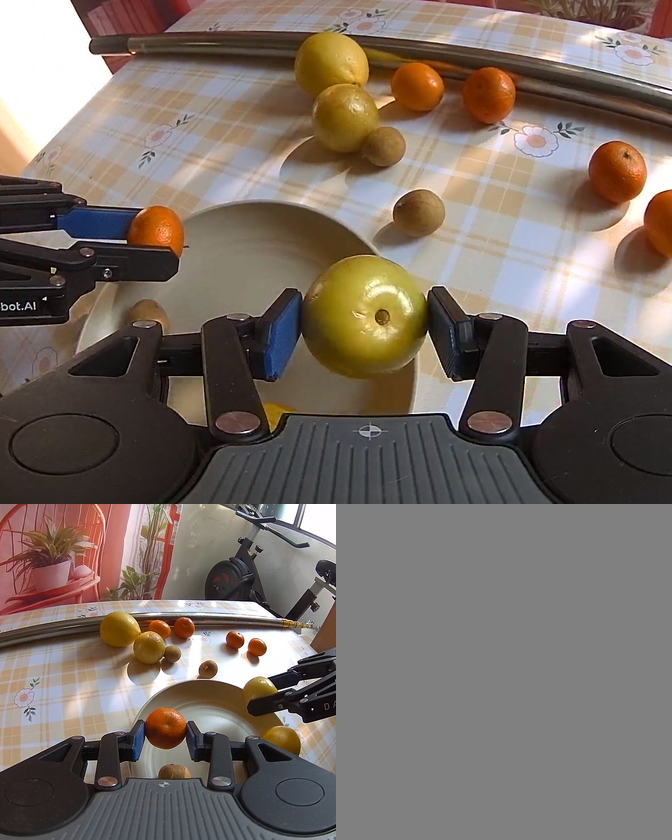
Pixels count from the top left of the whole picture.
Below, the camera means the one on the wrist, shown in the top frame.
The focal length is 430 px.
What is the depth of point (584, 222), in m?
0.228
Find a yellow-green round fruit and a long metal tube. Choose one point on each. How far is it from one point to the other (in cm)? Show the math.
Yellow-green round fruit: pixel (367, 315), depth ≈ 12.3 cm
Long metal tube: pixel (615, 98), depth ≈ 26.2 cm
Gap in the image plane ≈ 20.6 cm
Depth gap = 26.2 - 12.3 = 13.9 cm
Total distance = √(gap in the image plane² + depth gap²) = √(20.6² + 13.9²) = 24.9 cm
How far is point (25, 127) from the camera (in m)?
0.923
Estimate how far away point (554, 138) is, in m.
0.274
